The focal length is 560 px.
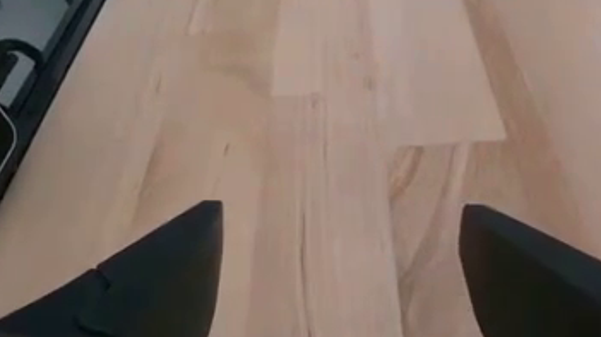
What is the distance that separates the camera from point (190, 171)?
21.4 centimetres

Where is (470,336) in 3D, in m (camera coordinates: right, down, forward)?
(0.049, 0.048, 0.163)

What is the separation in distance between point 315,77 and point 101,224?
107 mm

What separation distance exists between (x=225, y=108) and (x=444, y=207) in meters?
0.101

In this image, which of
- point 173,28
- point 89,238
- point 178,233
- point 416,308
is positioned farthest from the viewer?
point 173,28

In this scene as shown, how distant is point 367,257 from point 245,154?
65mm

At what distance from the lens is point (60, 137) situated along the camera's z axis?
235 mm

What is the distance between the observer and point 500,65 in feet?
0.770

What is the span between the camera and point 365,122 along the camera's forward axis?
0.221 metres

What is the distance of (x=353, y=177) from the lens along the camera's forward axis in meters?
0.204

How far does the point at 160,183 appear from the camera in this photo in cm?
21.2

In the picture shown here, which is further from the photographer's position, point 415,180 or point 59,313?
point 415,180

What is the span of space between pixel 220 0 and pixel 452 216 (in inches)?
7.07

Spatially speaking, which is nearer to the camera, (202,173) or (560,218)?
(560,218)

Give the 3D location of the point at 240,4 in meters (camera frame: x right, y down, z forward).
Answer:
(-0.032, -0.088, 0.291)

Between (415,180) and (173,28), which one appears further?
(173,28)

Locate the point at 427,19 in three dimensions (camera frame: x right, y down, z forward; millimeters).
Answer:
(61, -72, 262)

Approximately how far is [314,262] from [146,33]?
16.4 cm

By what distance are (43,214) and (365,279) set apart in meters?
0.122

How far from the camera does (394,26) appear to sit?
262 millimetres

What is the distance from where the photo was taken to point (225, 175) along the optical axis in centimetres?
21.1

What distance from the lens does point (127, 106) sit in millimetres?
244

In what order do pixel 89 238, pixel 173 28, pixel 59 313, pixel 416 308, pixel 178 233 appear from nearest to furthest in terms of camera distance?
1. pixel 59 313
2. pixel 178 233
3. pixel 416 308
4. pixel 89 238
5. pixel 173 28
